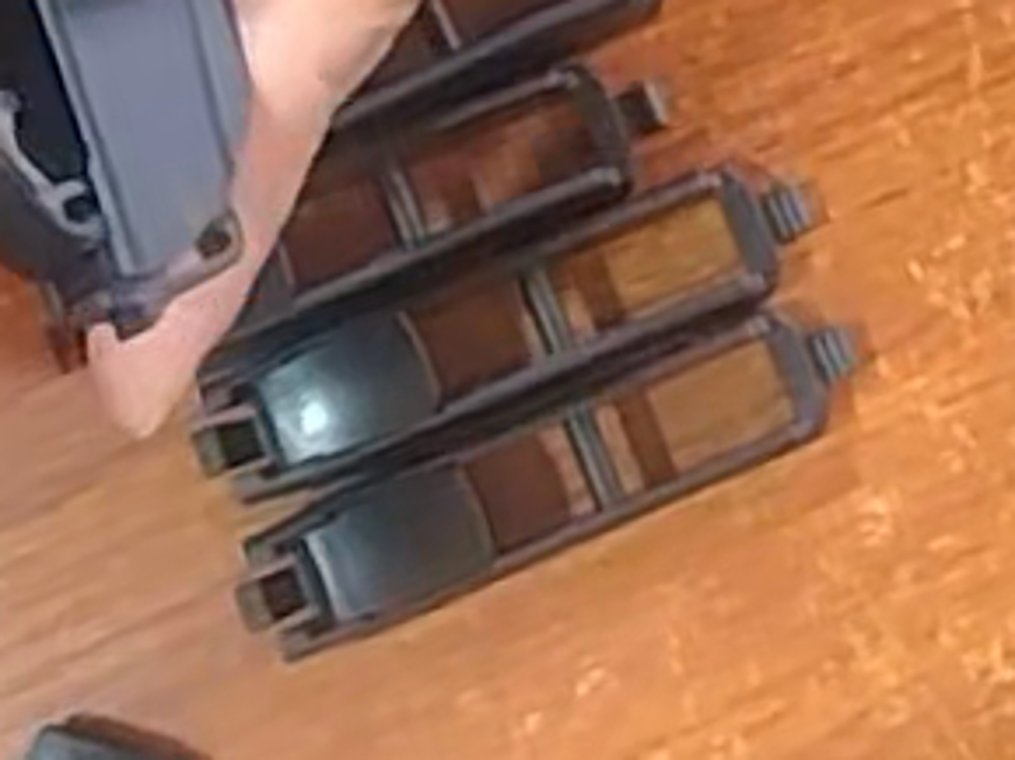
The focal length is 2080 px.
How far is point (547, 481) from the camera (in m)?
0.24
